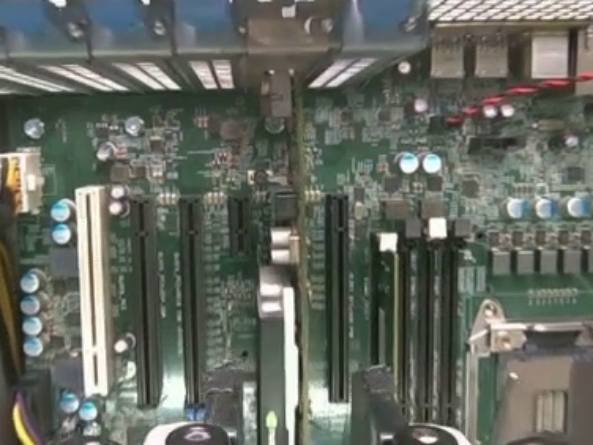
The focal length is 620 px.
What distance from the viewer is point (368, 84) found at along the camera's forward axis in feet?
0.858

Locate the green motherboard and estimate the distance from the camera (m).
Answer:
[548,152], 0.271 m

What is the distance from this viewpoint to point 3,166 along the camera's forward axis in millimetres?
229

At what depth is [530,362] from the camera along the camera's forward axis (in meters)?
0.280

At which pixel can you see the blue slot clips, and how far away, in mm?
(137, 21), 139 mm

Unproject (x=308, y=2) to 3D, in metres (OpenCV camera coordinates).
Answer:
(0.003, -0.053, 0.147)

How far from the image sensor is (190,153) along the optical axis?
10.20 inches

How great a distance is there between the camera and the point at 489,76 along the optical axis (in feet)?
0.821

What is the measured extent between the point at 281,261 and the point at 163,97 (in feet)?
0.308

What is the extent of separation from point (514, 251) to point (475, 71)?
0.260ft

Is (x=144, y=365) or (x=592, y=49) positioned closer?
(x=592, y=49)

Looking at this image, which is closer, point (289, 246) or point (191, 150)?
point (289, 246)

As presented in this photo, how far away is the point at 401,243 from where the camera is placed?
25.6cm

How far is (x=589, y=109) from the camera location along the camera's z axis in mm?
269

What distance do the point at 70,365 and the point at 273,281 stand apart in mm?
111

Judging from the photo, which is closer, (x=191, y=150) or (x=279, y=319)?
(x=279, y=319)

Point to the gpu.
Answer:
(279,400)

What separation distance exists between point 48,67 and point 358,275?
0.156 m

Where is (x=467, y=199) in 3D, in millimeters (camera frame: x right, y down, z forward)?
(73, -10, 271)

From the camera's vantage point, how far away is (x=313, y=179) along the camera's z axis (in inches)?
10.40
